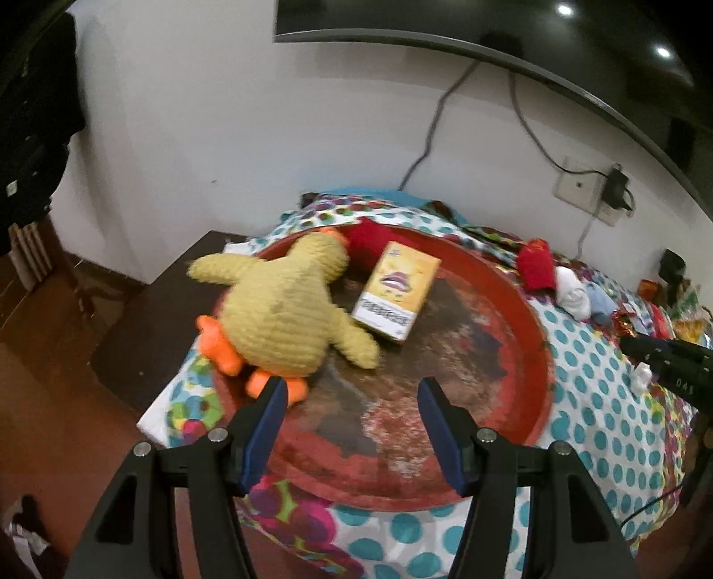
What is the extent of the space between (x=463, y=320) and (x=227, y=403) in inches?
9.77

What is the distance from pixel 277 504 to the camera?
0.490ft

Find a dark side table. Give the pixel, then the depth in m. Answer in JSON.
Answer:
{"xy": [147, 321], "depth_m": 0.425}

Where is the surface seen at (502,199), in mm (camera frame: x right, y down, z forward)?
(277, -198, 419)

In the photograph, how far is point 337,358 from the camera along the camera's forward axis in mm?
243

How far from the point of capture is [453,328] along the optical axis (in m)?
0.281

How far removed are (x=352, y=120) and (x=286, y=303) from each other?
40.0 centimetres

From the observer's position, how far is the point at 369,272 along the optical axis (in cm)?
33.2

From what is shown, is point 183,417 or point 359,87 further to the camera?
point 359,87

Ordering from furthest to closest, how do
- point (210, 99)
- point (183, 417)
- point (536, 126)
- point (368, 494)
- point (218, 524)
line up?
1. point (210, 99)
2. point (536, 126)
3. point (183, 417)
4. point (368, 494)
5. point (218, 524)

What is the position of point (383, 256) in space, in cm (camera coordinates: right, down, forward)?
(3.0, -4.8, 25.6)

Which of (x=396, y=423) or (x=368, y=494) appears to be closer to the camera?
(x=368, y=494)

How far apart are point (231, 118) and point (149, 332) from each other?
469 mm

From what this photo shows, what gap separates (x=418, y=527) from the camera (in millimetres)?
141

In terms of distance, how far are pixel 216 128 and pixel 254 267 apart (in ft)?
1.635

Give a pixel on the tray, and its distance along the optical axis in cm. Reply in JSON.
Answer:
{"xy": [542, 356], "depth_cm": 21.9}

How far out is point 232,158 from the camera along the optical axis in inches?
20.17

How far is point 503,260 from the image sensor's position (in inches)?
14.83

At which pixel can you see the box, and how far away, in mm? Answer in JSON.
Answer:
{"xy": [397, 290], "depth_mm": 243}

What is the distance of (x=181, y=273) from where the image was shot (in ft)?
1.741

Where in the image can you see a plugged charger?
(617, 196)

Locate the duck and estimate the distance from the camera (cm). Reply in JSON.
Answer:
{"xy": [281, 312], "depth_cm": 17.8}
